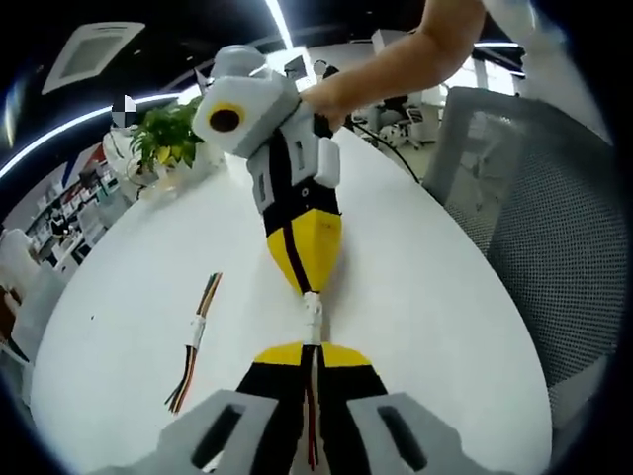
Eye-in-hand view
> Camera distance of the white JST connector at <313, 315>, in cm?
Looks like 13.2 cm.
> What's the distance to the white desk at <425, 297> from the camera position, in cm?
Approximately 14.8 cm.
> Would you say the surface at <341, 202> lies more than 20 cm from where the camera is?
Yes
